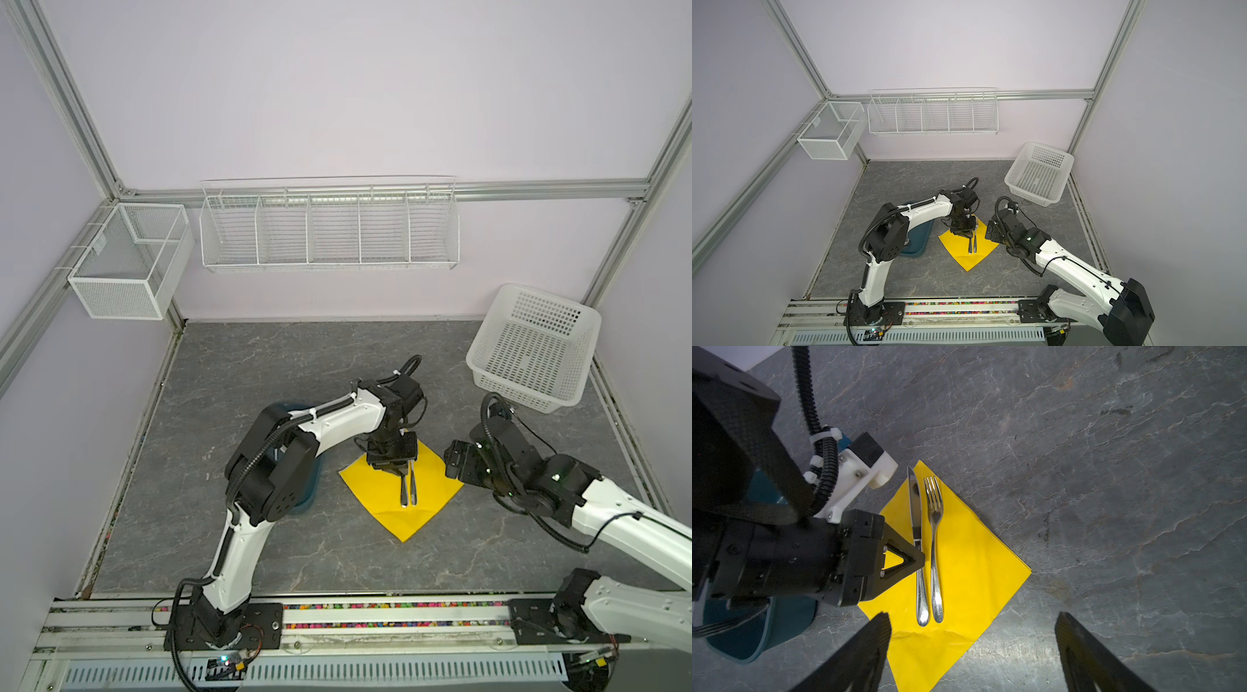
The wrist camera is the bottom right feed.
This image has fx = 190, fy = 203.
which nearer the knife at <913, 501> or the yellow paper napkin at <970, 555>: the yellow paper napkin
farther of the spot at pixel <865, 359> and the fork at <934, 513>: the spot at pixel <865, 359>
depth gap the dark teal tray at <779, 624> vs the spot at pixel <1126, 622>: 0.071 metres
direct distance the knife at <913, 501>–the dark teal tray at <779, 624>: 0.223 metres
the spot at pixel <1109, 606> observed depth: 0.181 metres
